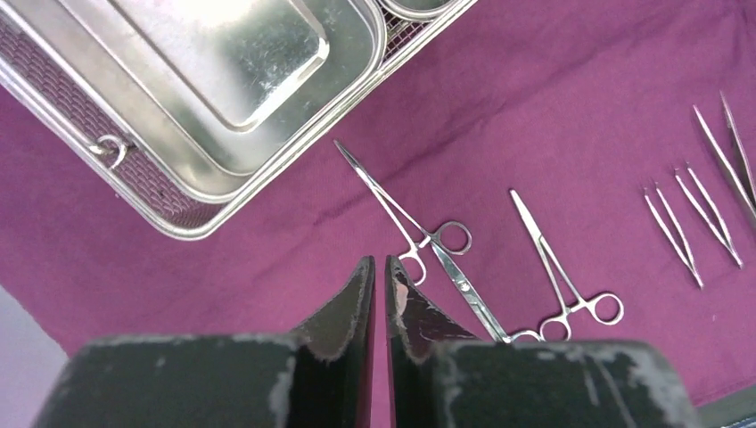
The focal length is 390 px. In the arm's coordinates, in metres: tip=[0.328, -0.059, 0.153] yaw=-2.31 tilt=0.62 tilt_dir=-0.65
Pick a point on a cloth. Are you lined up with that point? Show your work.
Cloth: at (537, 106)
Going straight down, the gripper lands at: (393, 191)
Gap right in the picture ≈ 0.098 m
Gap up in the picture ≈ 0.059 m
Picture right, in the arm's axes = (cos(yaw), sin(yaw)) = (cos(-2.31), sin(-2.31)) = (-0.674, -0.739)
Picture up, in the arm's axes = (-sin(yaw), cos(yaw)) = (0.739, -0.674)
Move = gap right * picture right + gap up * picture up = 0.098 * (-0.674, -0.739) + 0.059 * (0.739, -0.674) = (-0.022, -0.112) m
Goal = tip + move = (0.328, -0.059) + (-0.022, -0.112) = (0.306, -0.171) m
Length of the move = sqrt((-0.022)^2 + (-0.112)^2) = 0.114 m
Lined up (within 0.02 m)? 0.114 >= 0.02, so no
